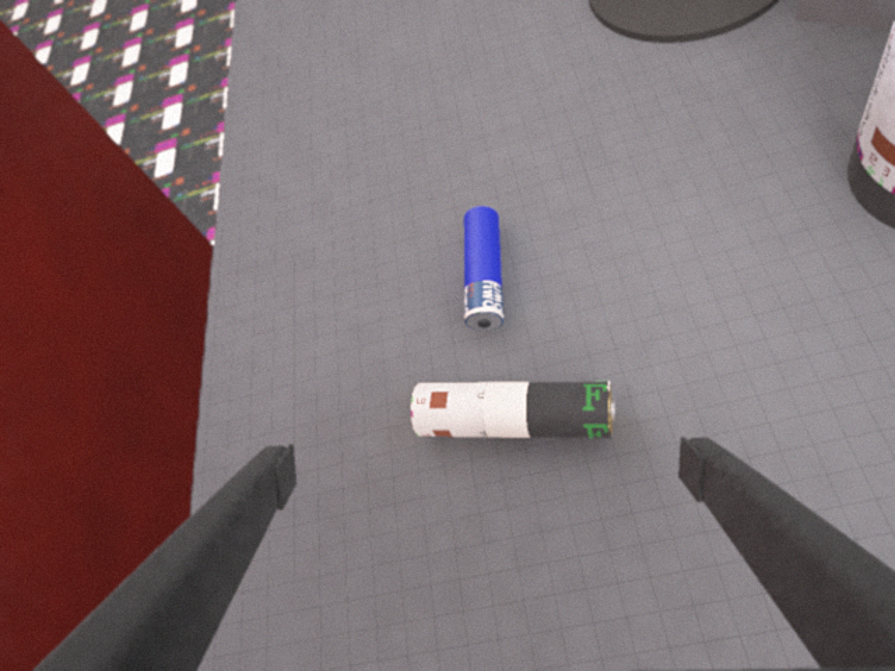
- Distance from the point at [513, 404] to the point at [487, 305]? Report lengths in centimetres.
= 4.3
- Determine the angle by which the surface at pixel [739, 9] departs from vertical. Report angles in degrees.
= 90
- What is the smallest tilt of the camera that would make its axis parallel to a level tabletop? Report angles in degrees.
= 56
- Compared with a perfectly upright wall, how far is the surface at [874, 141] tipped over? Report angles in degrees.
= 0
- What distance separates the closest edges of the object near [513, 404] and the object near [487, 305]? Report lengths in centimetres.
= 2.5
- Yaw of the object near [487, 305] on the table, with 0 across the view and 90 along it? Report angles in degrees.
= 90
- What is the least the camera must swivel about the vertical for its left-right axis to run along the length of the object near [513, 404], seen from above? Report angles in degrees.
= 7
